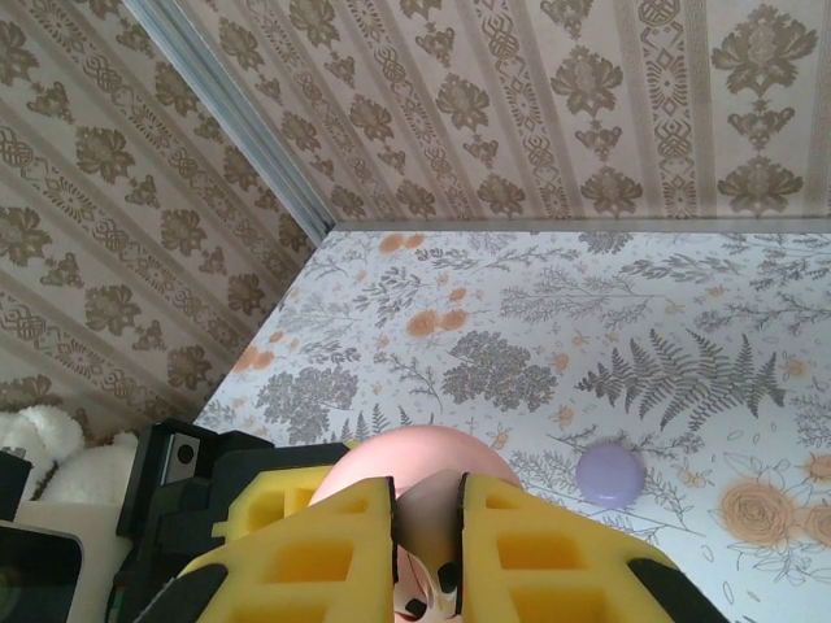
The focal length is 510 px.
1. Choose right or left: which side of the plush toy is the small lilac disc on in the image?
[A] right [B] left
[A]
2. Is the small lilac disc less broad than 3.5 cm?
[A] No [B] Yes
[A]
